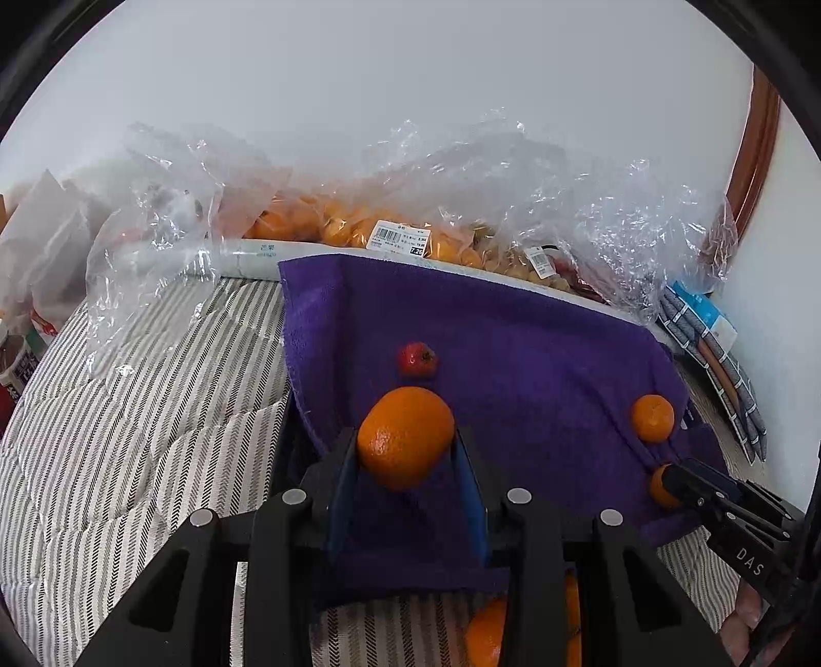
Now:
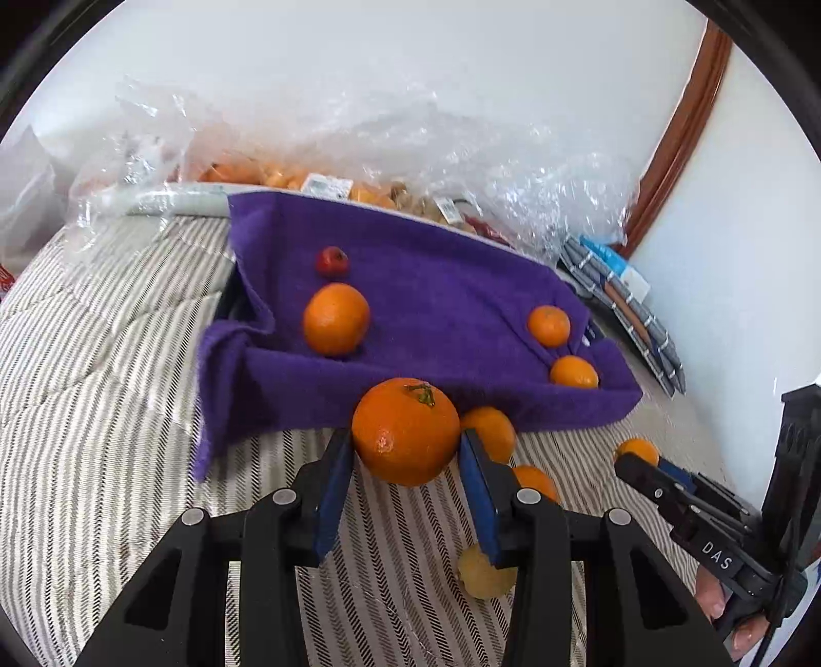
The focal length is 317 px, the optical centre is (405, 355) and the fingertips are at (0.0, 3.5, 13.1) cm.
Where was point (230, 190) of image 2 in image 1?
[281, 252]
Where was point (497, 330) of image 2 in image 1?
[598, 427]
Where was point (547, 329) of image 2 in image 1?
[651, 425]
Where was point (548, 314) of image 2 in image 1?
[653, 407]
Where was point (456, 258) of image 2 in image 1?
[554, 330]
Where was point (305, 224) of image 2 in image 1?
[378, 299]
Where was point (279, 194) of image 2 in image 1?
[343, 257]
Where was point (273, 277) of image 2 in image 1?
[341, 382]
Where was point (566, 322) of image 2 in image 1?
[670, 416]
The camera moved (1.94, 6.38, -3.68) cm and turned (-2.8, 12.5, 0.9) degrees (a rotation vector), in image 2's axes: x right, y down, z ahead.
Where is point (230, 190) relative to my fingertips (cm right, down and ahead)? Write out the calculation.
Match in image 1: (281, 252)
Lens distortion: too large to triangulate
Depth ≈ 23.2 cm
Right of the camera ≈ -16.3 cm
Down from the camera ≈ -15.4 cm
From the fingertips = (right, down, depth) - fingertips = (-16.3, -15.4, 23.2) - (0.0, 3.5, 13.1) = (-16.3, -18.9, 10.1) cm
If I closed now, would that point be between the fingertips? no
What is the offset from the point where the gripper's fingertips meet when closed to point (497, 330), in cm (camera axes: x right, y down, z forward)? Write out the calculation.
Match in image 1: (598, 427)
Lens distortion: too large to triangulate
Depth ≈ 25.9 cm
Right of the camera ≈ 7.8 cm
Down from the camera ≈ -2.2 cm
From the fingertips = (right, down, depth) - fingertips = (7.8, -2.2, 25.9) - (0.0, 3.5, 13.1) = (7.8, -5.7, 12.8) cm
If I closed now, would that point be between the fingertips? no
